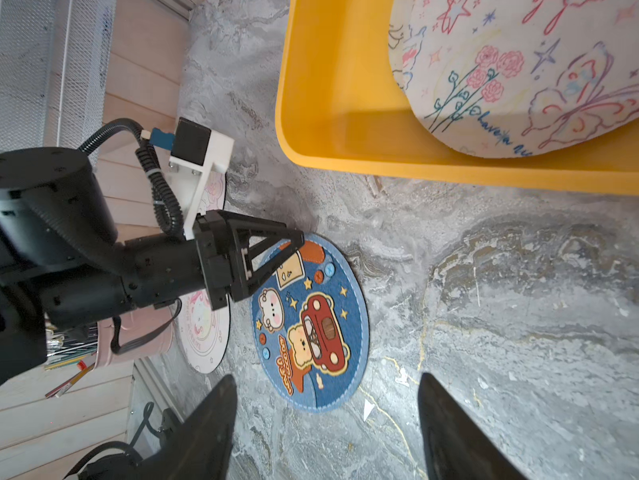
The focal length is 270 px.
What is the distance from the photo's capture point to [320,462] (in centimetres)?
28.3

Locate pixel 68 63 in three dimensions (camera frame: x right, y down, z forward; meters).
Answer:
(-0.402, -0.265, 0.446)

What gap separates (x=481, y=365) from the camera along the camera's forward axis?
0.187 metres

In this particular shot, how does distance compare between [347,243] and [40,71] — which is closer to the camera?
[347,243]

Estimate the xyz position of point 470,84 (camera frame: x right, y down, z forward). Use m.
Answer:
(0.105, -0.101, 0.179)

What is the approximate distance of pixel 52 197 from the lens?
16.3 cm

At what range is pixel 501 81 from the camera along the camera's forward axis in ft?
0.548

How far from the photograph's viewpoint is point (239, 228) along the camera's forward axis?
0.787ft

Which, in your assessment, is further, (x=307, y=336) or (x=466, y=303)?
(x=307, y=336)

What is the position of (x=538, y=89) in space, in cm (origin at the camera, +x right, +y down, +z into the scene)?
(13.2, -8.4, 15.4)

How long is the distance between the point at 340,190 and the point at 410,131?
89 mm

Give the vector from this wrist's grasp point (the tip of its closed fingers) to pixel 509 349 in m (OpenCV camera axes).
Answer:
(0.124, 0.020, 0.081)

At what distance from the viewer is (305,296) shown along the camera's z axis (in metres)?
0.308

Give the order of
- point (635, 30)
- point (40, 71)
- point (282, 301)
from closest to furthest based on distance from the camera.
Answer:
point (635, 30)
point (282, 301)
point (40, 71)

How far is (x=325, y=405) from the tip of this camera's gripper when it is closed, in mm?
218

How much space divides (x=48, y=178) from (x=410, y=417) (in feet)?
0.964

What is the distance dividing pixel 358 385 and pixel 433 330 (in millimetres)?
94

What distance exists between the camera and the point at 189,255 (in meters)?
0.229

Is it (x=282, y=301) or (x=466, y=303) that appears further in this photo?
(x=282, y=301)

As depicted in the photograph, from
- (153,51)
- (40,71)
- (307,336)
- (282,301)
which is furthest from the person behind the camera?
(153,51)

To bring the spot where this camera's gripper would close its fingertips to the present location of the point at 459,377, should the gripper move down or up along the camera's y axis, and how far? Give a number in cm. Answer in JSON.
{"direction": "down", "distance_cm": 4.6}

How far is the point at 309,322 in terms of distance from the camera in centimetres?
30.2

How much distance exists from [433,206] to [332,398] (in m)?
0.204

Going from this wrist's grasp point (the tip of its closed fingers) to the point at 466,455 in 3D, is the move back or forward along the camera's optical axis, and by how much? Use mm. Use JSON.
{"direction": "back", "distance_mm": 34}

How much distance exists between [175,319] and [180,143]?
0.424m

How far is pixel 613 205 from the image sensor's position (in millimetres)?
145

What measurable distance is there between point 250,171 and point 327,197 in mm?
158
